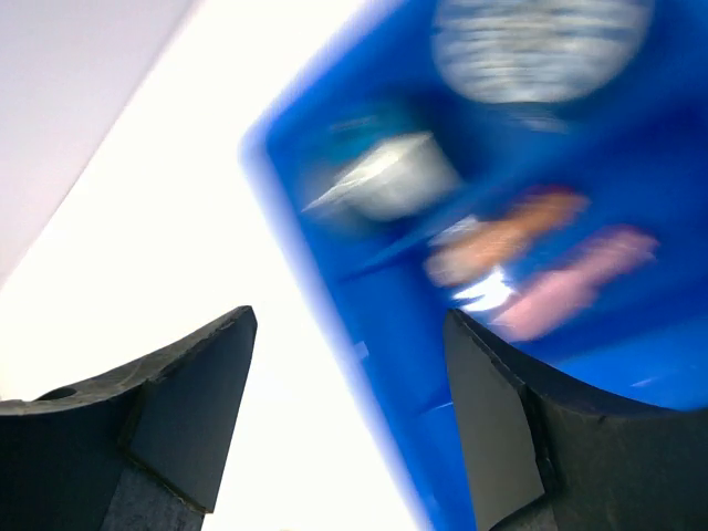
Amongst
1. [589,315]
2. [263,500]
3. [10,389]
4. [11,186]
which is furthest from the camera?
[10,389]

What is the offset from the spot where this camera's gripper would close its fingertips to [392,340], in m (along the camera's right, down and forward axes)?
(0.021, 0.024, 0.089)

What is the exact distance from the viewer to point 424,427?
8.91 inches

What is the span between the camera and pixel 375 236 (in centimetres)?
24.9

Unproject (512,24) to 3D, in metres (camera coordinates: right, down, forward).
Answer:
(0.061, -0.097, 0.176)

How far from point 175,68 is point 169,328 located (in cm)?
25.6

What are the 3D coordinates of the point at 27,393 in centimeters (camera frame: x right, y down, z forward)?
(-52.8, 20.5, 67.3)

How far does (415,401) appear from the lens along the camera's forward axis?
23.1cm

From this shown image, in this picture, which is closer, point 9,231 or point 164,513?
point 164,513

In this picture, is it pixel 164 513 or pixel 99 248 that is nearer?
pixel 164 513

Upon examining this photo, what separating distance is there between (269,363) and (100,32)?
29.8cm

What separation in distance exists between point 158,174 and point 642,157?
0.41 m

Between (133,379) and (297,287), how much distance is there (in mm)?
269

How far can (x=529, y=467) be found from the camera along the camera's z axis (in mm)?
71

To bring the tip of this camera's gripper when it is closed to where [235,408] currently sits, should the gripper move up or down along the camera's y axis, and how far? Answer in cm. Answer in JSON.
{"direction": "down", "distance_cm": 2.5}

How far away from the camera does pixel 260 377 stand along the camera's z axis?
38.6 cm

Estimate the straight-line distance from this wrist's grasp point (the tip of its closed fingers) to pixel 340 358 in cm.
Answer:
19.6

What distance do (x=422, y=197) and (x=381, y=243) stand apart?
0.136 ft

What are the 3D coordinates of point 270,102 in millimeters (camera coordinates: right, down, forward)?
(-75, -128, 346)

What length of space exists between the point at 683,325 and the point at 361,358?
16.3cm

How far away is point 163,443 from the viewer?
0.08 meters

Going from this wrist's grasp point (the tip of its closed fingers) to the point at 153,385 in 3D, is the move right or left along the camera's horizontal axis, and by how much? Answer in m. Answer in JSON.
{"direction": "left", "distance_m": 0.034}

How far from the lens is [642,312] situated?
224mm

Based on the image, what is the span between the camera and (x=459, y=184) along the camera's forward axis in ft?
0.75

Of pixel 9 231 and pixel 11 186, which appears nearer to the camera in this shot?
pixel 11 186

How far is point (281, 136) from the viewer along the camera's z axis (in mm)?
235

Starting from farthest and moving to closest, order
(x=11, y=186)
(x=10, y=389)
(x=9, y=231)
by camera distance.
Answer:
1. (x=10, y=389)
2. (x=9, y=231)
3. (x=11, y=186)
